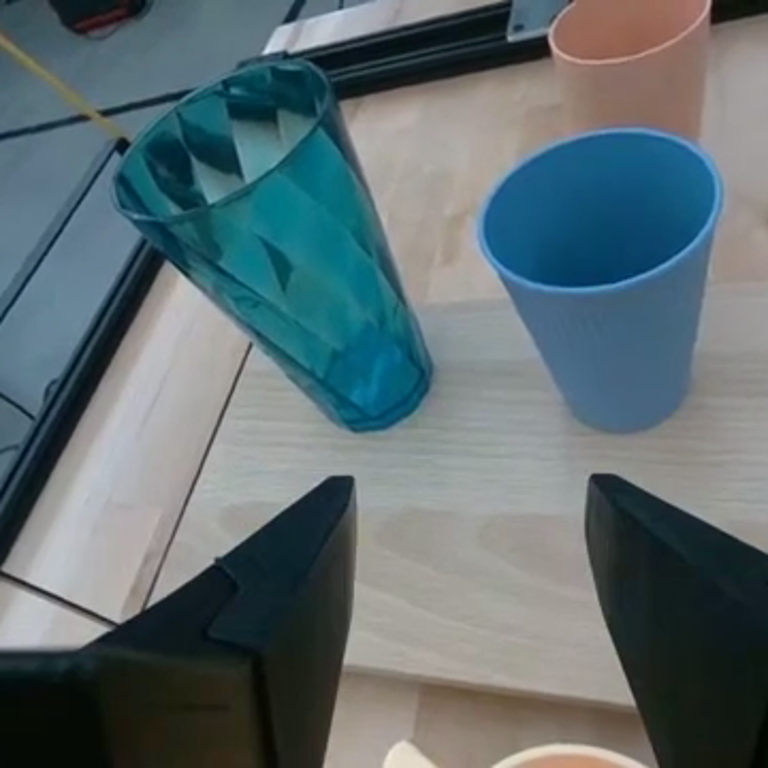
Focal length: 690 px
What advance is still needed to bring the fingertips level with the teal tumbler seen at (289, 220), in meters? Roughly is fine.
0.15 m
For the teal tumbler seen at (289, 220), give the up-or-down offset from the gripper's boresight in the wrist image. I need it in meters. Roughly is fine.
0.03 m up
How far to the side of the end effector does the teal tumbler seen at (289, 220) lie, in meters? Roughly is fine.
0.05 m to the left
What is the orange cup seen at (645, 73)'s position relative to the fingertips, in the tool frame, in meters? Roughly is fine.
0.10 m to the right / 0.09 m up / 0.26 m forward
